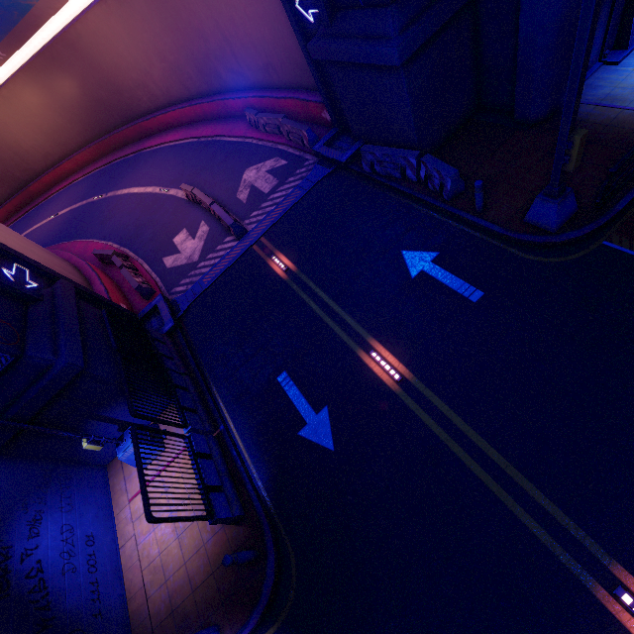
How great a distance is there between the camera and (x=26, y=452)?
9312mm

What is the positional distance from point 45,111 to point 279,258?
1258 inches

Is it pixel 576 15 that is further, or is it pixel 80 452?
pixel 80 452

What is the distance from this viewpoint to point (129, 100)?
25656 mm

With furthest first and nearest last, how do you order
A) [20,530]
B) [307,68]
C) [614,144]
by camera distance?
[307,68]
[614,144]
[20,530]

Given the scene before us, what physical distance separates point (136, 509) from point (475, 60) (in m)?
17.9

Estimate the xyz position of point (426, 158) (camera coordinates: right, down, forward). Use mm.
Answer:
(3539, -5141, 10250)

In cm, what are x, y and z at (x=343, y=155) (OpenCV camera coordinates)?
(111, -685, 1341)

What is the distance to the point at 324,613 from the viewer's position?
6.78 m

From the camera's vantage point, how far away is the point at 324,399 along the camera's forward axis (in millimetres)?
9070

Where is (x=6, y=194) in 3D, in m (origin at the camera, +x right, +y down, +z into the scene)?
(-34.50, -13.59, 35.22)

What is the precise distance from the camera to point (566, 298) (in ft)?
24.8

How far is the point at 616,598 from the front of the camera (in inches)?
204

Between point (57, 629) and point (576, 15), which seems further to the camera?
point (576, 15)

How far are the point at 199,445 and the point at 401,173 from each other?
36.5 feet

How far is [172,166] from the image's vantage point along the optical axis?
22.4 metres

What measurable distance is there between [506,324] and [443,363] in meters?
1.80

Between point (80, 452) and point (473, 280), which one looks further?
point (80, 452)

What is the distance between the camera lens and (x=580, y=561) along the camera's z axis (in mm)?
5539

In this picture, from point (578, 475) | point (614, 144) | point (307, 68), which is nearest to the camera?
point (578, 475)

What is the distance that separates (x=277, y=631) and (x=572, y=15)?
16360mm

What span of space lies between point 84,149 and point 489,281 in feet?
126

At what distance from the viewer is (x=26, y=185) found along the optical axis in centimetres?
3484
